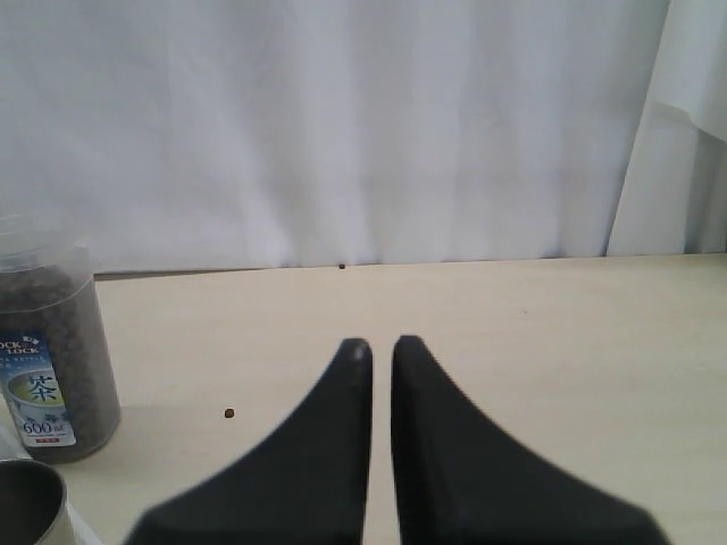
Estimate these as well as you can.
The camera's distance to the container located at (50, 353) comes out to 0.375 metres.
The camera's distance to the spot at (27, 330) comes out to 0.363 metres.
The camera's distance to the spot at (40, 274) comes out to 0.364 metres.
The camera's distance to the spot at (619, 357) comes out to 0.528 metres.
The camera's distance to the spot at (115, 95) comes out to 0.610 metres.
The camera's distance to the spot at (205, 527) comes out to 0.051 metres.
